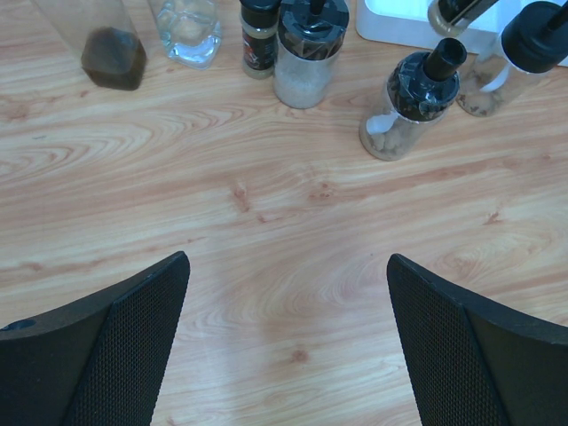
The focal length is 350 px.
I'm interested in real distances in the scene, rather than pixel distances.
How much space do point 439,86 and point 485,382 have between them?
0.879ft

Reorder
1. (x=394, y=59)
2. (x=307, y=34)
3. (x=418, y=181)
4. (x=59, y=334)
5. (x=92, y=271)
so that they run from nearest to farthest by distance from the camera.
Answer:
(x=59, y=334)
(x=307, y=34)
(x=92, y=271)
(x=418, y=181)
(x=394, y=59)

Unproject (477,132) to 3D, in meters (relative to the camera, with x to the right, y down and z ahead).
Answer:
(0.225, -0.100, 0.412)

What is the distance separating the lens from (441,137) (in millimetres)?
406

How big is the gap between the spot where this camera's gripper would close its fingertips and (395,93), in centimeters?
21.8

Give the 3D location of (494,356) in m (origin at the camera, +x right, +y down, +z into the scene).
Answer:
(0.043, 0.030, 0.072)

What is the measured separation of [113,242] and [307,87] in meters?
0.253

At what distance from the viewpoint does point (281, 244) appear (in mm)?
360

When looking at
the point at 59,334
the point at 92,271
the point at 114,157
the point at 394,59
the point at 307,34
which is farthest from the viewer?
the point at 394,59

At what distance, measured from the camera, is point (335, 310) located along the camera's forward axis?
1.147 feet

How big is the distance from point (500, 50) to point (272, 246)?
0.300 m

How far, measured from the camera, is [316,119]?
15.60 inches

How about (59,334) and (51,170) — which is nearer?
(59,334)

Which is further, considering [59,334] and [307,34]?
[307,34]

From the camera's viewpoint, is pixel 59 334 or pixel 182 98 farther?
pixel 182 98

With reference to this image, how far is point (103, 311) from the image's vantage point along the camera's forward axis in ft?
0.278

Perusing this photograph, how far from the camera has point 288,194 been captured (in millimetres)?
373

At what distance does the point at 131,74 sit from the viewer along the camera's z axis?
1.190 ft

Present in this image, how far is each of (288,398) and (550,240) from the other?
336mm

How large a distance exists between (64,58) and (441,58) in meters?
0.394

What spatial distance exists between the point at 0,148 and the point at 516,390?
462 millimetres

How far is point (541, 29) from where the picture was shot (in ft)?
1.035

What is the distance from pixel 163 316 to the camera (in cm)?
12.0

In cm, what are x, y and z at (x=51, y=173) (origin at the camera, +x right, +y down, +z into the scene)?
(-24.7, -4.4, 35.5)

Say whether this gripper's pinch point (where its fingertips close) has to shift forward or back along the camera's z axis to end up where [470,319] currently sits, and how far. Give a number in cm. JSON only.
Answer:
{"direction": "back", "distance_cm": 6.7}

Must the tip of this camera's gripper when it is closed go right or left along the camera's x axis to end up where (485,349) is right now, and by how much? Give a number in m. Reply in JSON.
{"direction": "right", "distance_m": 0.044}

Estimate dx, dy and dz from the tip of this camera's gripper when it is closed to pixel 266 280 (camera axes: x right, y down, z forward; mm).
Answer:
(-22, 45, 201)
